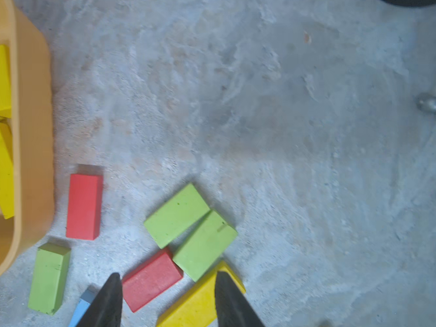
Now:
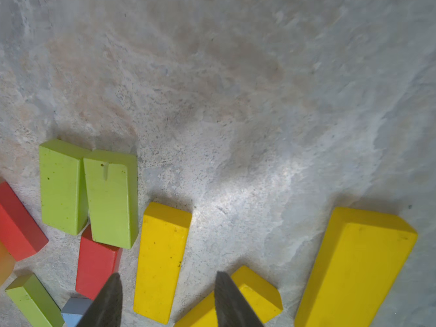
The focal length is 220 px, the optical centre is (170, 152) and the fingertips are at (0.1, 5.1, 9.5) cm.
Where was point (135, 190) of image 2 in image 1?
[223, 248]
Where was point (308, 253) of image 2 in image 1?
out of view
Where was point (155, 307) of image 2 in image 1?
out of view
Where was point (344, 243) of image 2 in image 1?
out of view
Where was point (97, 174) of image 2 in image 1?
[214, 225]
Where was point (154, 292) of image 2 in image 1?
[186, 323]
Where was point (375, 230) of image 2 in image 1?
out of view
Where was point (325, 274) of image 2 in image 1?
out of view
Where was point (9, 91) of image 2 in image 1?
[185, 138]
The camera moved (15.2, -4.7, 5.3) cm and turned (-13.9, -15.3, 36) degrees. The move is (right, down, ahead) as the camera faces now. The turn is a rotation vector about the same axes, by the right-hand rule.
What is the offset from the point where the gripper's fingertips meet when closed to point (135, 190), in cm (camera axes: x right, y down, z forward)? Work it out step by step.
Same point in image 1: (223, 248)
Lens distortion: small
Corrected for the turn = (223, 248) rotated by (13.9, 15.3, -36) degrees = (318, 130)
Shift in x = 318 − 135 = 183 px
Pixels from centre = 318 − 170 = 148 px
Depth = (focal length × move right − pixels from centre × move ahead) ÷ shift = (220 × 15.2 − 148 × 5.3) ÷ 183 = (3344 − 784.4) ÷ 183 = 2559.6 ÷ 183 = 14.0 cm
Right of the camera ≈ -2.2 cm
Down from the camera ≈ 2.2 cm
Offset = (right, down, depth) − fingertips = (-2.2, 2.2, 14.0) − (0.1, 5.1, 9.5) = (-2.3, -2.9, 4.5) cm
Would the fingertips close on that exact spot? no
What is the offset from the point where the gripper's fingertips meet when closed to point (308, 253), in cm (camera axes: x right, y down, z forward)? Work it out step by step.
Same point in image 1: out of view, so can't triangulate
Estimated depth ≈ 13.4 cm
Right of the camera ≈ 8.5 cm
Down from the camera ≈ 5.8 cm
Offset = (right, down, depth) − fingertips = (8.5, 5.8, 13.4) − (0.1, 5.1, 9.5) = (8.4, 0.7, 3.9) cm
Would the fingertips close on that exact spot? no
